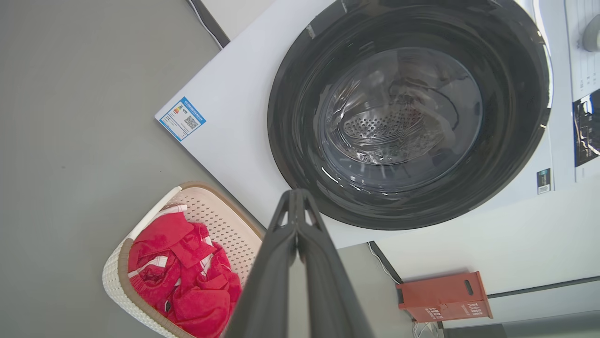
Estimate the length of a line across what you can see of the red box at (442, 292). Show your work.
True size ≈ 29.1 cm
Edges: (440, 277), (446, 319)
Apparent size = √((446 - 440)² + (319 - 277)²) = 42 px
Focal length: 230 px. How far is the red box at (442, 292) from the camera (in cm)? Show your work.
Depth = focal length · true size / apparent size = 230 · 29.1 / 42 = 159.4 cm
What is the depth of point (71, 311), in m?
0.343
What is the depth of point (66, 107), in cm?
42.0
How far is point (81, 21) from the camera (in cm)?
49.0
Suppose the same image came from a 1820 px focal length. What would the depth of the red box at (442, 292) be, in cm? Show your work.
Depth = focal length · true size / apparent size = 1820 · 29.1 / 42 = 1261.0 cm
